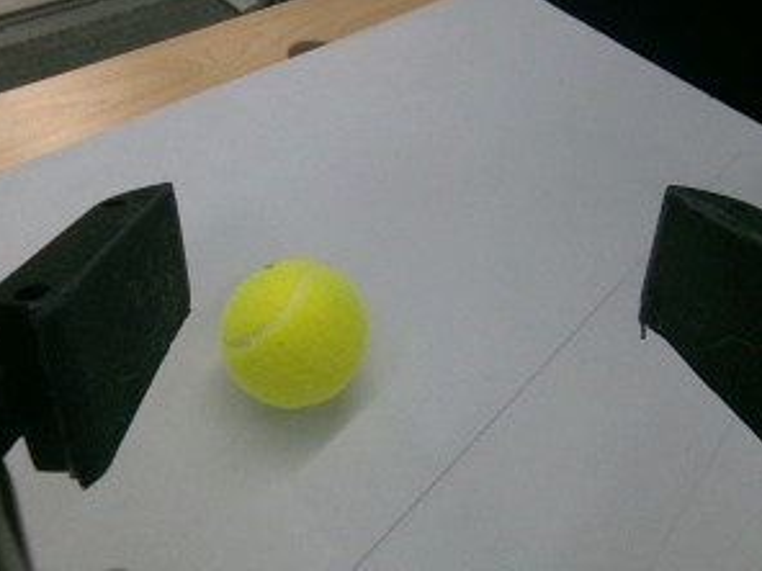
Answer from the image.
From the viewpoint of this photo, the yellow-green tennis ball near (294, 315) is 22.9 centimetres away.
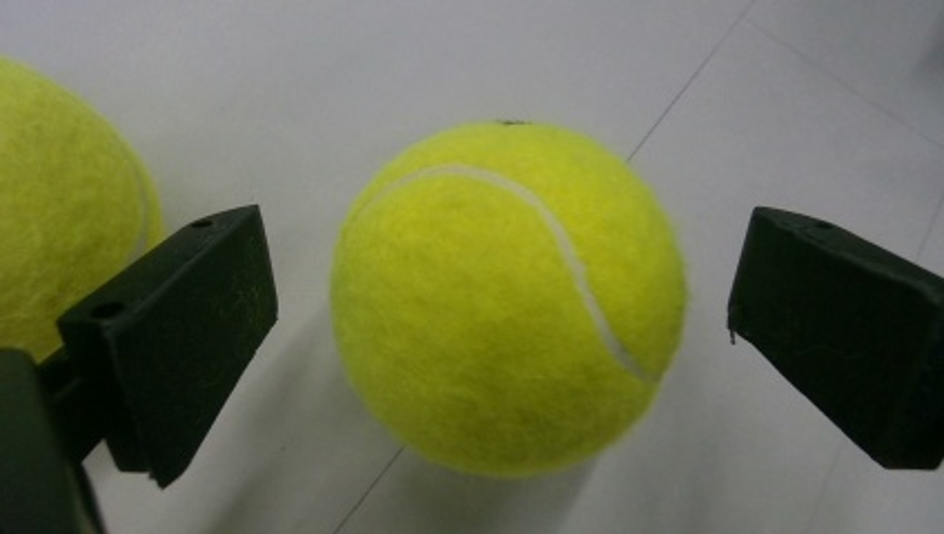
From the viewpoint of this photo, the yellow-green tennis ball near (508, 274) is 6.4 centimetres away.
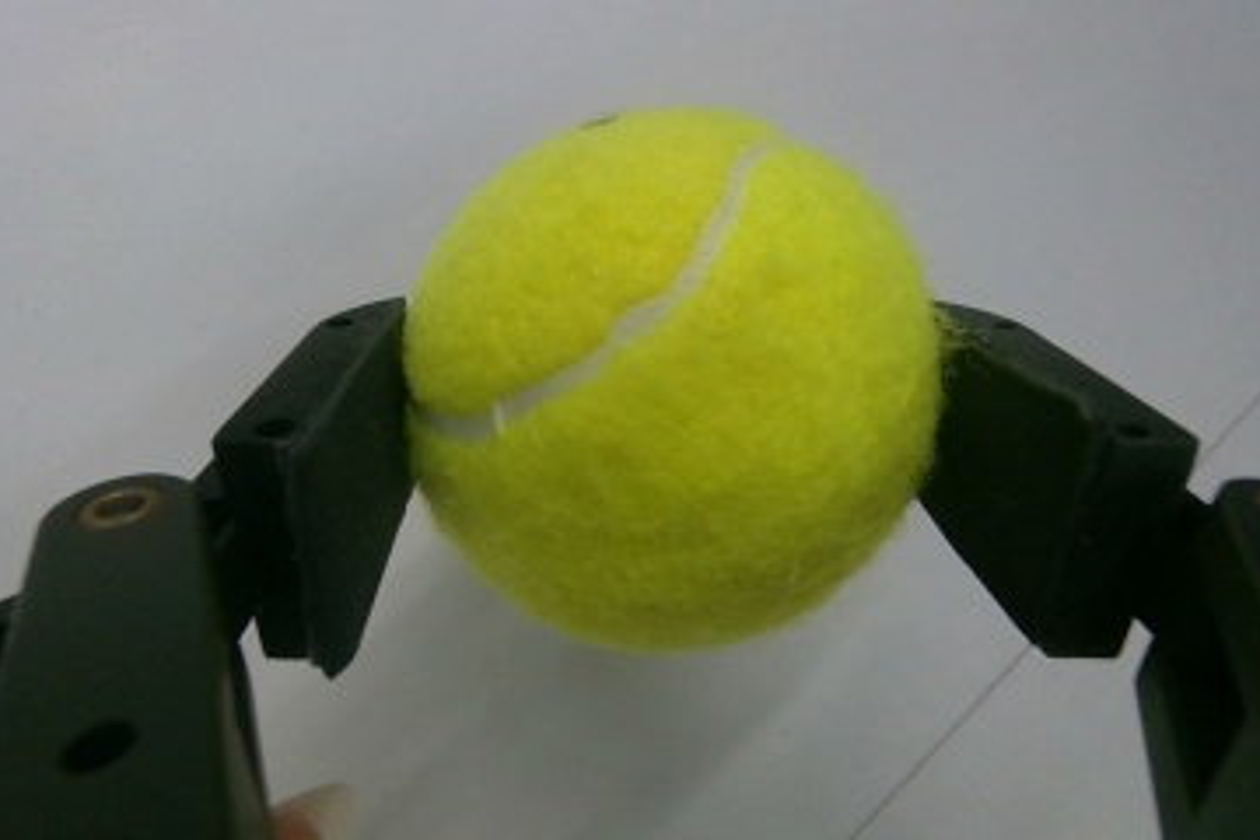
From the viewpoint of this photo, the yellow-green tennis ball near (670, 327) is 6.4 centimetres away.
